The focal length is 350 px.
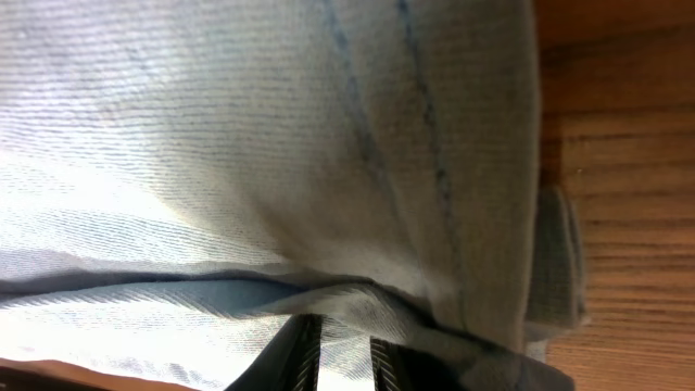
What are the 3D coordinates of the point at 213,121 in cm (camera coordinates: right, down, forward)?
(-2.2, -1.3, 6.0)

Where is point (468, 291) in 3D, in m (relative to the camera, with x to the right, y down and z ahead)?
(0.026, 0.020, 0.073)

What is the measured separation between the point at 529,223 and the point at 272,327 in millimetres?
74

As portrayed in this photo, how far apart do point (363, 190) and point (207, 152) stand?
2.9 centimetres

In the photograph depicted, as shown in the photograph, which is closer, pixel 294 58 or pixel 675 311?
pixel 294 58

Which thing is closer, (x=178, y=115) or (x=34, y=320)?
(x=178, y=115)

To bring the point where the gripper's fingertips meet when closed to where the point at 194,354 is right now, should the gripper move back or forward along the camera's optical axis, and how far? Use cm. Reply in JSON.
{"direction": "forward", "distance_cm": 3.4}

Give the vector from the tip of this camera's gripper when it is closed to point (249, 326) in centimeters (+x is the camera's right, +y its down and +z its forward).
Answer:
(-2.8, 0.4, 0.8)

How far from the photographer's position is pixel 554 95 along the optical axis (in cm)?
4.6

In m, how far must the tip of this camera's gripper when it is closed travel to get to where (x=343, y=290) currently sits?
0.018

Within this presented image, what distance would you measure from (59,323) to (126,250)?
0.067m

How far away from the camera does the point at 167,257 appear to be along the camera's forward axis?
0.095m

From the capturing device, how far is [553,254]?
0.215ft

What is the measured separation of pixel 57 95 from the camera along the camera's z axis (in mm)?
64

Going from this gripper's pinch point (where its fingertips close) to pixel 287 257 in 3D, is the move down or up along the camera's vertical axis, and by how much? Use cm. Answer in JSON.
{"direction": "up", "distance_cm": 2.0}

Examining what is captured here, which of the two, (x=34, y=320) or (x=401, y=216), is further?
(x=34, y=320)

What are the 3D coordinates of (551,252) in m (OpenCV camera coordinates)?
(0.038, 0.011, 0.065)

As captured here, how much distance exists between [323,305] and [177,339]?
0.223ft

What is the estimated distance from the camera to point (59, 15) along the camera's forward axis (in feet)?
0.175

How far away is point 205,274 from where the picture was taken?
0.097 m

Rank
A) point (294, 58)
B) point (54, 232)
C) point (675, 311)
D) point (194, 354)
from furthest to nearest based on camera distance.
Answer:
point (194, 354)
point (54, 232)
point (675, 311)
point (294, 58)

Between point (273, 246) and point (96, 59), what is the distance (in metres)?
0.049

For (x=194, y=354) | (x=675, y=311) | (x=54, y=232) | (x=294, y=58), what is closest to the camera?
(x=294, y=58)

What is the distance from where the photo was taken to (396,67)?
1.90 inches

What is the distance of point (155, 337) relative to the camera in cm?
12.3

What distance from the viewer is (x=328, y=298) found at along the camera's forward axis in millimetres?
84

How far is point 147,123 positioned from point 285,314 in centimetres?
5.5
